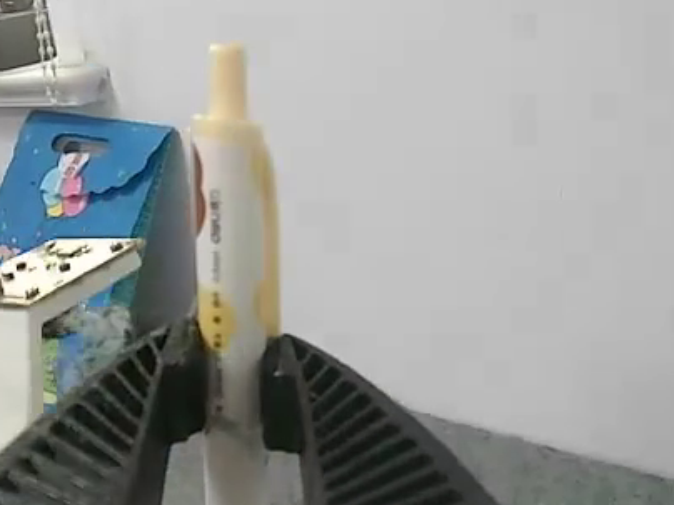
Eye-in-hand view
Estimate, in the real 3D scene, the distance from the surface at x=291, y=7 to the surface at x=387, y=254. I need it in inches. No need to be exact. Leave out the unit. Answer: 8
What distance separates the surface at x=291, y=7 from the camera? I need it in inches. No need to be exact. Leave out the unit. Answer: 21
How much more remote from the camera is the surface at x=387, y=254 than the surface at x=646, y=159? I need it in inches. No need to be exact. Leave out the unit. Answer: 5
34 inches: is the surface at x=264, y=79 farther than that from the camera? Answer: No
